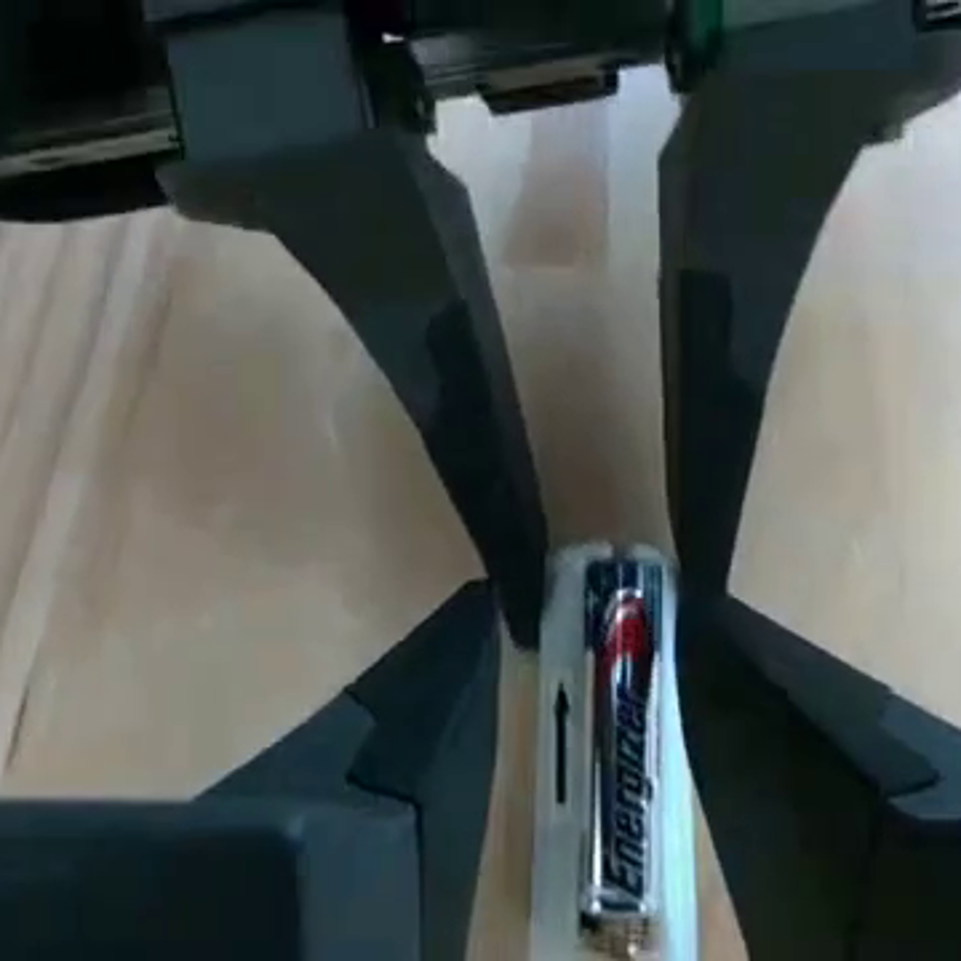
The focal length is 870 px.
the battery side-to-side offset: right 0.4cm
